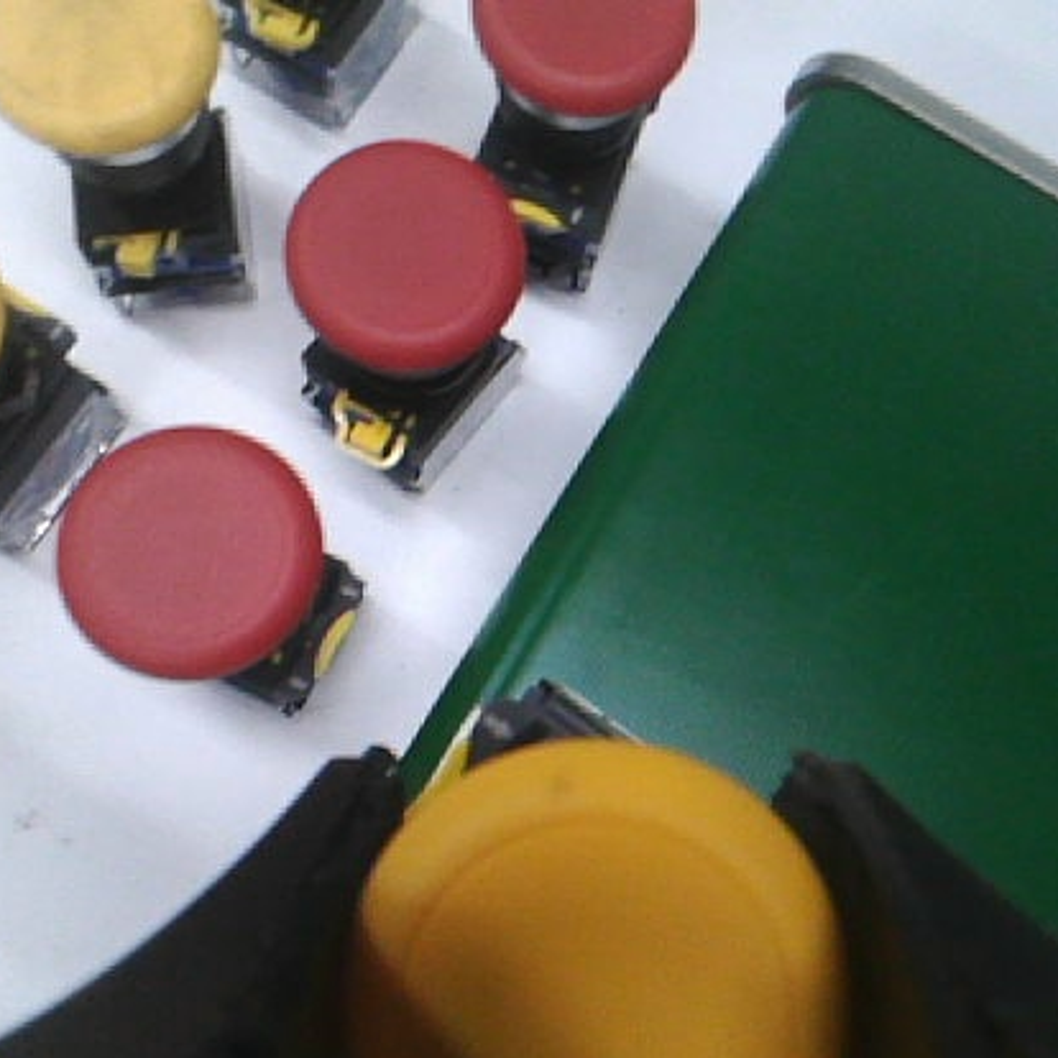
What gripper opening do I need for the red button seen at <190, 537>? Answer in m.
0.037 metres
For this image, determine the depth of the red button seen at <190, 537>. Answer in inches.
7.2 inches
